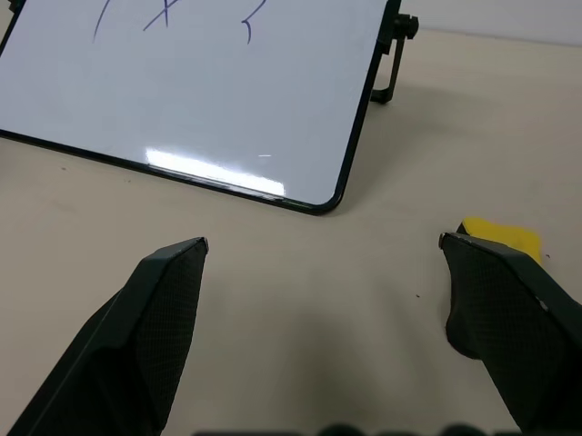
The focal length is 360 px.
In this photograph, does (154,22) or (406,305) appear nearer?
(406,305)

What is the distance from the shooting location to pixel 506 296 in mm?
75

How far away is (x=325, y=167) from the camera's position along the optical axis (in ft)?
0.684

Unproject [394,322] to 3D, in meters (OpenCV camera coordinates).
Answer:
(0.049, 0.048, 0.163)

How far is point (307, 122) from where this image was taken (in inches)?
8.58

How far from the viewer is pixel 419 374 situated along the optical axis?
147 mm

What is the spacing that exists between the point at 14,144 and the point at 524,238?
0.321m

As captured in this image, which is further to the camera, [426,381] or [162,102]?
[162,102]

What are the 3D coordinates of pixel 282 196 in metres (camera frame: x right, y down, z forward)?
(-0.002, -0.012, 0.208)

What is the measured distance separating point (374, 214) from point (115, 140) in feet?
0.572

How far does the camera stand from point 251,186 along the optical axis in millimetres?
214

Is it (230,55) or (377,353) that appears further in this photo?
(230,55)

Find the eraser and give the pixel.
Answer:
[501, 237]

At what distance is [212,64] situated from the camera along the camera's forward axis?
239mm

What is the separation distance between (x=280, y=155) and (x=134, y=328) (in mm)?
165

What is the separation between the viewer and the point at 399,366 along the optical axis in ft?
0.491

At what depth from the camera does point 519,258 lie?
0.075 m

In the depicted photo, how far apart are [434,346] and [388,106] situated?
0.539 ft
